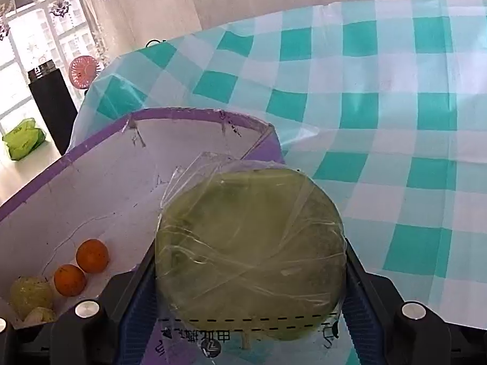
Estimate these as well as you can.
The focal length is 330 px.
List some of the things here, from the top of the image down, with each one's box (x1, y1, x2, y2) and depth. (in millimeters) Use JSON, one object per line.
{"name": "pink round object", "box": [69, 55, 99, 90], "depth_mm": 731}
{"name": "black bottle", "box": [28, 60, 77, 155], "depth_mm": 481}
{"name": "green plastic bag", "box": [3, 118, 46, 161], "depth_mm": 822}
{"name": "orange fruit", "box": [76, 239, 110, 274], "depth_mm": 331}
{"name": "orange fruit", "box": [53, 264, 86, 297], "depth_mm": 308}

